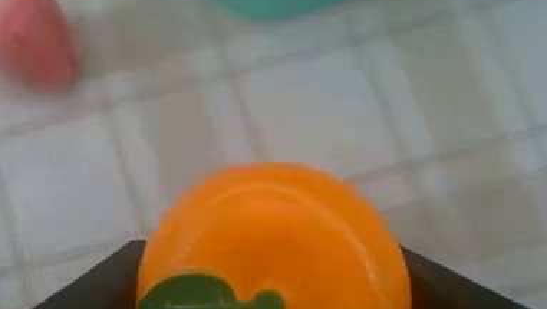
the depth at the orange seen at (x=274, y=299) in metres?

About 0.071 m.

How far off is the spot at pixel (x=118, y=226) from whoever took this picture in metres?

About 0.124 m.

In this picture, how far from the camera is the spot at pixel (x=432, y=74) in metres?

About 0.137 m.

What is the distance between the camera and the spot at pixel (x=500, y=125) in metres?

About 0.135 m.

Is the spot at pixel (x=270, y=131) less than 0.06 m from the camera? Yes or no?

No.

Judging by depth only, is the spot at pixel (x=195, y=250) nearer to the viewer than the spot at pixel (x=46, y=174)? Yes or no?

Yes.

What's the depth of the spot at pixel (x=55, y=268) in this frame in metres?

About 0.120 m.

